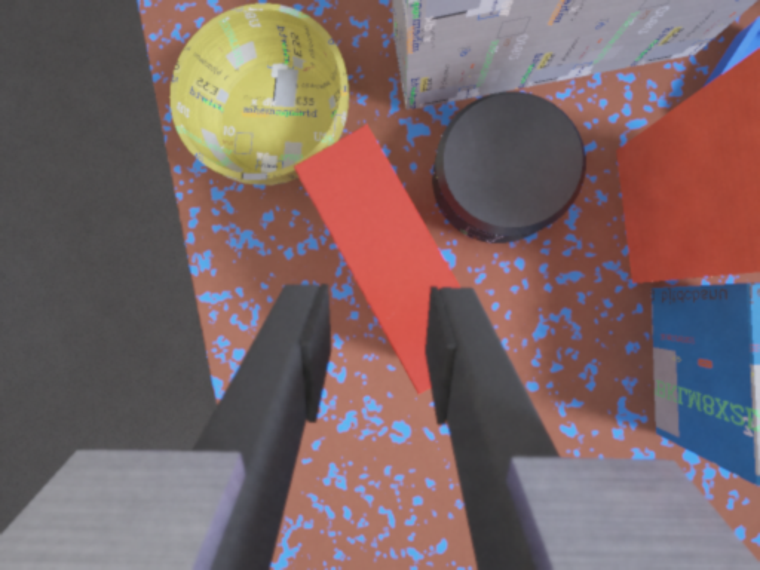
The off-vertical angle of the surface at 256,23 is 8°.
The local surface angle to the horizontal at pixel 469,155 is 0°.
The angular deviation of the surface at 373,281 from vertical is 90°.
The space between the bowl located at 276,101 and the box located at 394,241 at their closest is 2.1cm.
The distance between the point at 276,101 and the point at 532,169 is 17.1cm.
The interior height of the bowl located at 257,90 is 3.1cm.
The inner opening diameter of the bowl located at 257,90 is 9.9cm.
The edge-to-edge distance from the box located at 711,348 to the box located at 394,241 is 11.7cm.
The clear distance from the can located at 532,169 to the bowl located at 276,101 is 5.8cm.
